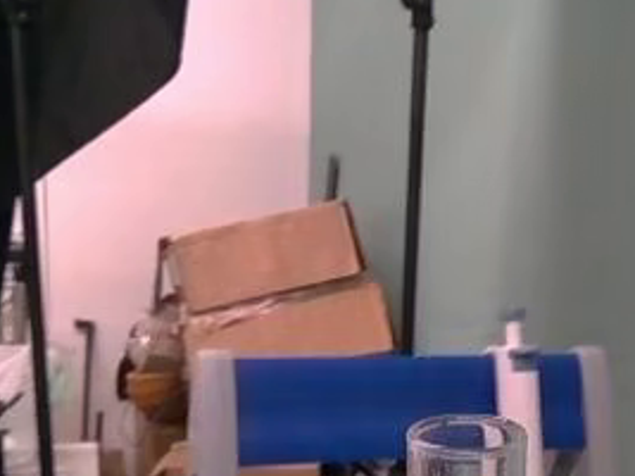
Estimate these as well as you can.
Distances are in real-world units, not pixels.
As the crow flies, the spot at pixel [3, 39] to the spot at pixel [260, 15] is 165 cm.
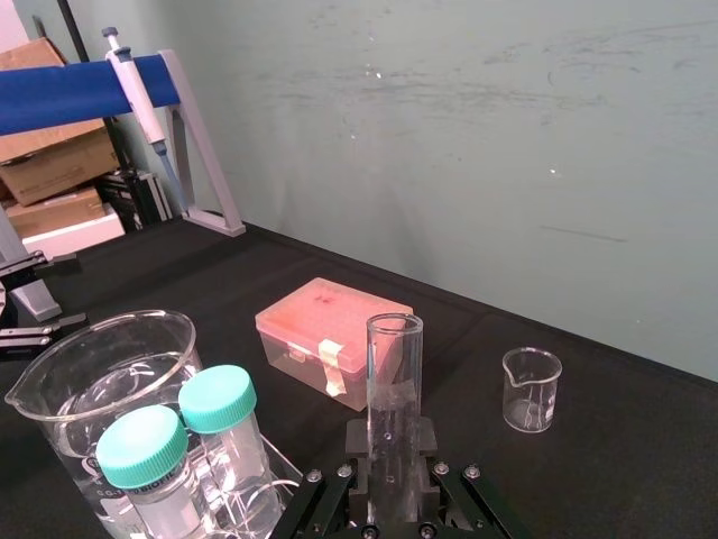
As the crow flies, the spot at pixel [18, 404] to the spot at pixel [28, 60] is 172 cm.
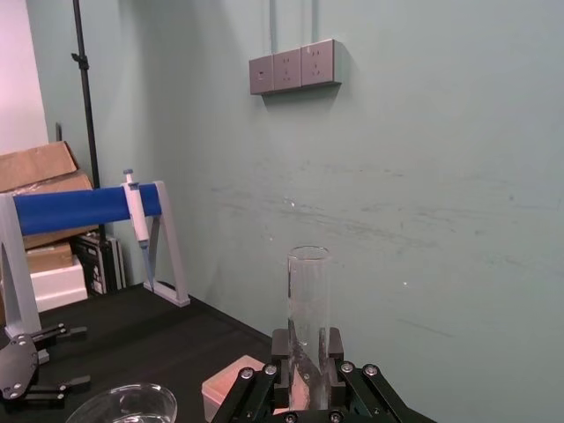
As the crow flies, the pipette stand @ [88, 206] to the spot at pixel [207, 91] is 60 cm.
